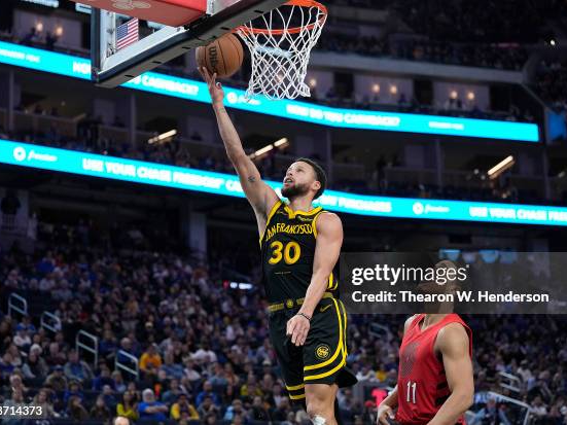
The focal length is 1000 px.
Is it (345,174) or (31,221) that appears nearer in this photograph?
(31,221)

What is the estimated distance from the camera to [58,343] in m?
17.0

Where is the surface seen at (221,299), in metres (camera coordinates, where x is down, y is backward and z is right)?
(2.19, -25.12, -1.54)

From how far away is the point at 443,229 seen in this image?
36.3 metres

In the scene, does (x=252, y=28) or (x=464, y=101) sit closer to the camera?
(x=252, y=28)

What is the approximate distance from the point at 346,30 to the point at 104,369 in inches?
991

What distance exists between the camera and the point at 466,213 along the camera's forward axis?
33409 mm

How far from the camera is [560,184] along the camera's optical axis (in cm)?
3741

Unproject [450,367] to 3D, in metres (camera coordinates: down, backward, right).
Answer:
(0.83, -5.34, 0.89)

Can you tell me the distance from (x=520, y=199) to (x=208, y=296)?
1432 centimetres

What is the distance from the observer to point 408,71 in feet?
121

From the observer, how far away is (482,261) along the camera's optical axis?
30.7 metres

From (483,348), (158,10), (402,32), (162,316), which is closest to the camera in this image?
(158,10)

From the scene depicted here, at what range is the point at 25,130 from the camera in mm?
26184

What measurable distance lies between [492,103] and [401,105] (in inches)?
206

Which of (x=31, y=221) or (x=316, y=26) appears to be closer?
(x=316, y=26)

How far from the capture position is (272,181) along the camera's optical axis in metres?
29.7

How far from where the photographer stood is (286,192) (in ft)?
19.6

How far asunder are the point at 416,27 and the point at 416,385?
3552 centimetres

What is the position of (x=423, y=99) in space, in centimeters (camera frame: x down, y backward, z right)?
(-427, -3788, 528)

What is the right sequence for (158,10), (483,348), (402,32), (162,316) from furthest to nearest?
1. (402,32)
2. (483,348)
3. (162,316)
4. (158,10)

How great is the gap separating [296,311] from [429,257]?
25.7 m

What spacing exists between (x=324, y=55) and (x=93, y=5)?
97.5 ft
